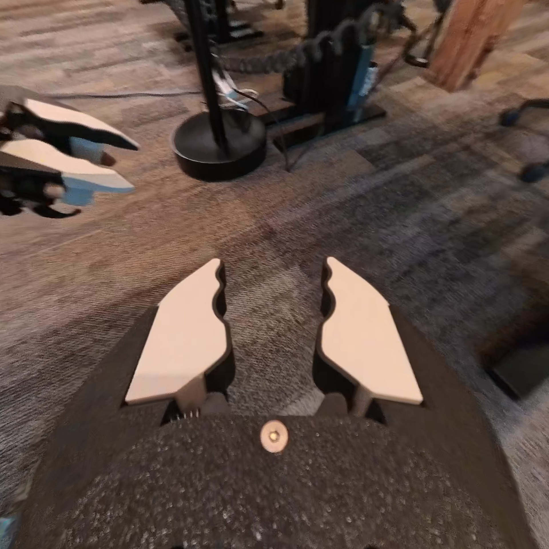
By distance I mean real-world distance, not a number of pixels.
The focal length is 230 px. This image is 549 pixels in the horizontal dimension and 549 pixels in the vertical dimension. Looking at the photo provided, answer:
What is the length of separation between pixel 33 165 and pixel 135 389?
0.245 meters

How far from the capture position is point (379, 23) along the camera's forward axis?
1.443ft

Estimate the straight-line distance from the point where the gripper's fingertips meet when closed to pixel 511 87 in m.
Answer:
1.914

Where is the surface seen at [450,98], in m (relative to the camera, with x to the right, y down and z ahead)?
(0.892, -0.892, 1.167)

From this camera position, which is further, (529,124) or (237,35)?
(237,35)

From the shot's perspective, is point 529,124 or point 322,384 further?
point 529,124

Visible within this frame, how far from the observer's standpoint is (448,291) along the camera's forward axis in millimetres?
654

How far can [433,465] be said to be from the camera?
46mm

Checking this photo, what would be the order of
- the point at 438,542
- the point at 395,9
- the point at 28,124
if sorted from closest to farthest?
the point at 438,542
the point at 28,124
the point at 395,9

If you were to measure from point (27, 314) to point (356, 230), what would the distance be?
38.91 inches

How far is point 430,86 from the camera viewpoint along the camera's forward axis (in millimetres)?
1227

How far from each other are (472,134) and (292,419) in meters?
1.450

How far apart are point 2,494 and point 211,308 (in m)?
0.745

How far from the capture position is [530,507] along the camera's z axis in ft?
1.439

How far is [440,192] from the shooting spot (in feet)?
2.775

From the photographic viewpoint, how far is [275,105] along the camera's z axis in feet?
3.789

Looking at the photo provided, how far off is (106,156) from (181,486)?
37.1cm

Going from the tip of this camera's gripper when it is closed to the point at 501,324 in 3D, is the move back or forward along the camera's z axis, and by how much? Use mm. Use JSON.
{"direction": "forward", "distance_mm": 462}

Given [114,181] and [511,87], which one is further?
[511,87]

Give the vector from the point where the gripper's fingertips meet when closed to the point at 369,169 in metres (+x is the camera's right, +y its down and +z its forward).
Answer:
(0.376, -0.407, 0.765)

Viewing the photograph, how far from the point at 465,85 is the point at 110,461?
1.889m

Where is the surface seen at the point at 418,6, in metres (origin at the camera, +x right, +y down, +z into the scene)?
(1.210, -2.253, 1.936)

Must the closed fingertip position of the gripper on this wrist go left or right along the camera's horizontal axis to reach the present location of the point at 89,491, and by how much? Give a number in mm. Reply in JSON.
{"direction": "left", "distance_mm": 34}

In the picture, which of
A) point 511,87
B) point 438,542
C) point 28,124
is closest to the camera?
point 438,542

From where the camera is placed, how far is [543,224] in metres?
0.767

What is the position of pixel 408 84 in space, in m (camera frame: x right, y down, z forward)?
(0.722, -1.023, 1.241)

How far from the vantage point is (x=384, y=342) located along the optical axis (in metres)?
0.076
